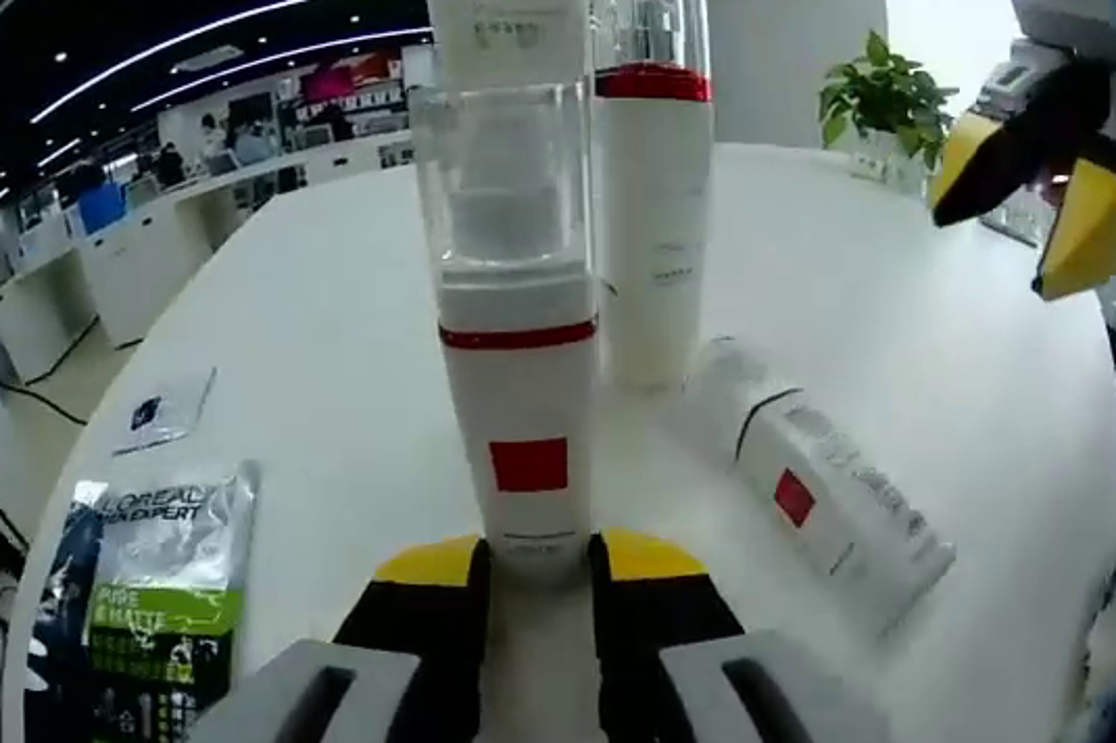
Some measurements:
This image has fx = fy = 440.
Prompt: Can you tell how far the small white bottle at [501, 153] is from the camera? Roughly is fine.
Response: 6 centimeters from the camera.

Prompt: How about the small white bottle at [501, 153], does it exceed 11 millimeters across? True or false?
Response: true

